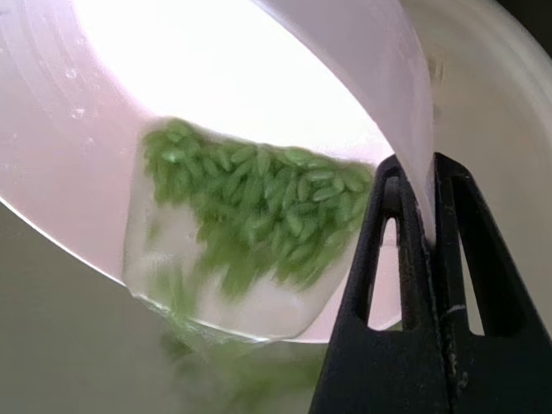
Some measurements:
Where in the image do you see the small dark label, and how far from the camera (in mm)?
Small dark label not visible.
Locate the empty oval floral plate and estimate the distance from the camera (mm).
Empty oval floral plate not visible.
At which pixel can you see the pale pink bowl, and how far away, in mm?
<114, 60>, 176 millimeters
